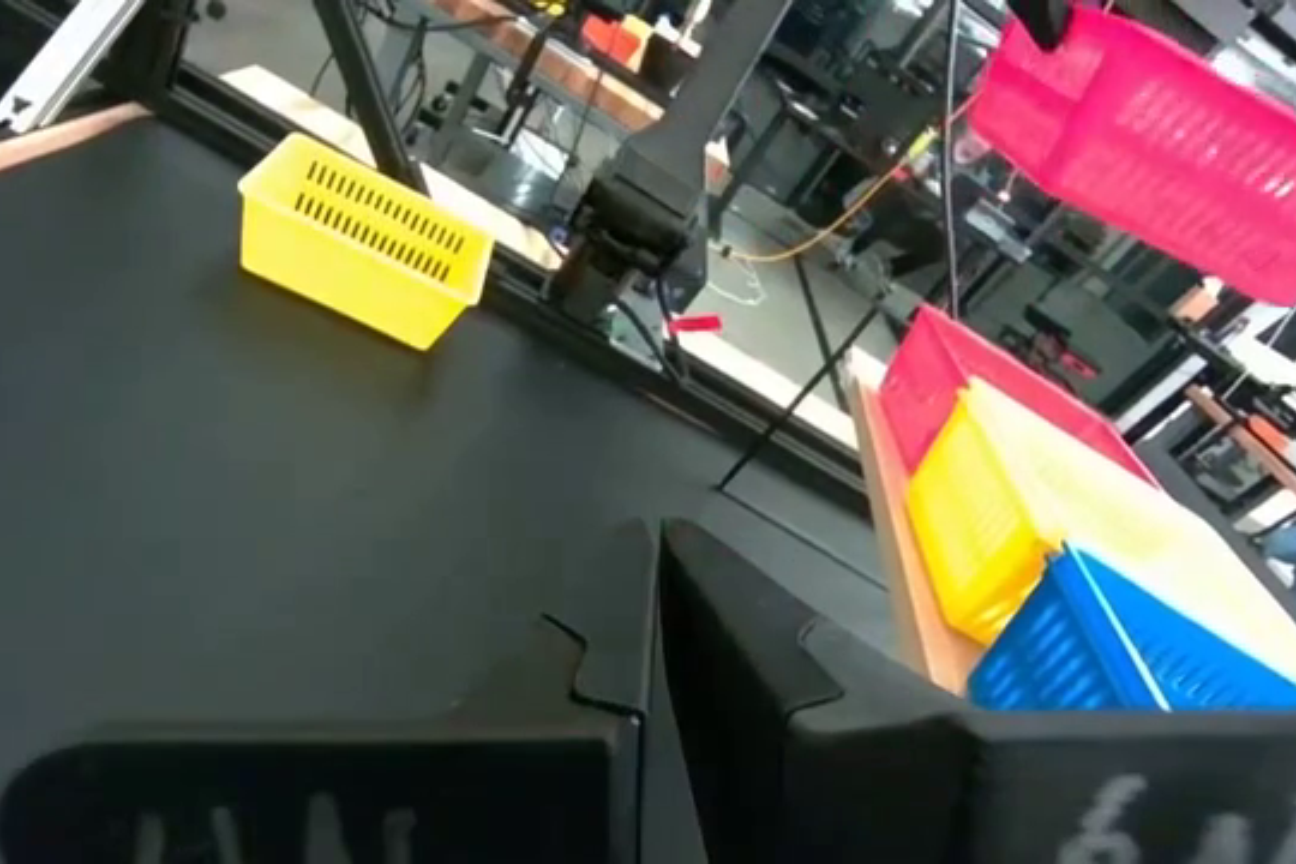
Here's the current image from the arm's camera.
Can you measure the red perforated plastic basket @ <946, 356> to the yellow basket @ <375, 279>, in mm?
338 millimetres
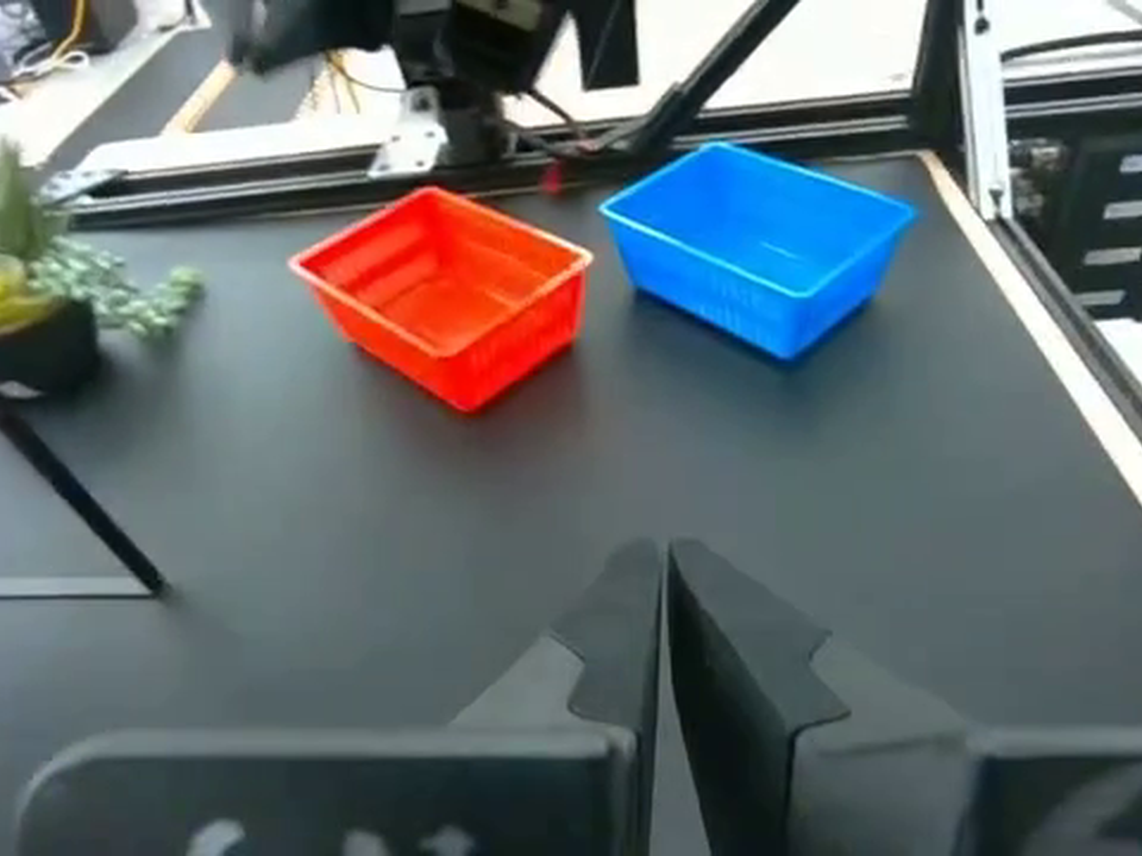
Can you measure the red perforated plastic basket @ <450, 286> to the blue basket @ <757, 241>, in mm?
210 millimetres
